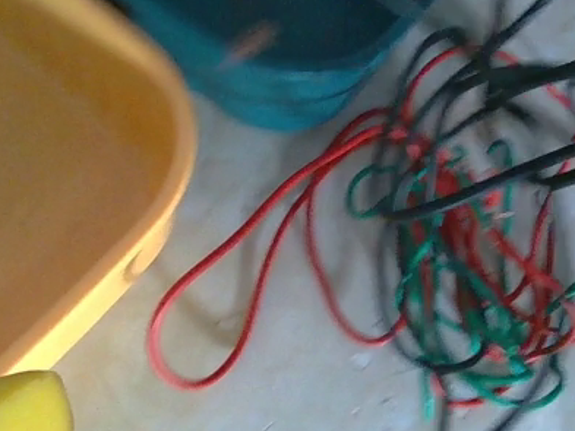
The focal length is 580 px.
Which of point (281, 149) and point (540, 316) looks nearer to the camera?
point (540, 316)

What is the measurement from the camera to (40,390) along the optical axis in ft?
0.303

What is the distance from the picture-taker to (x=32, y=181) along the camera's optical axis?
0.238 metres

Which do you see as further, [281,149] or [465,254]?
[281,149]

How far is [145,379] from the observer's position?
0.218 metres

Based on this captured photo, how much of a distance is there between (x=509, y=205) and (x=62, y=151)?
196 mm

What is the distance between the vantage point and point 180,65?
236mm

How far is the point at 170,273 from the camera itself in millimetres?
234

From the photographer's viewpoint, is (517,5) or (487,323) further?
(517,5)

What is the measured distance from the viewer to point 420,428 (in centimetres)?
21.9

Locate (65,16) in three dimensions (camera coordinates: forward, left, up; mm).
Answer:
(221, 82, 74)

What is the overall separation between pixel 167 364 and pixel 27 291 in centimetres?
5.8

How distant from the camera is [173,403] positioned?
21.6 centimetres

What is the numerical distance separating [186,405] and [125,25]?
0.136m

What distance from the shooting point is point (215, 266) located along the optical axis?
23.7cm

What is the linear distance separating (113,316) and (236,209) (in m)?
0.063

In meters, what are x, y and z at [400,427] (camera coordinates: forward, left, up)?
(0.219, -0.043, -0.081)
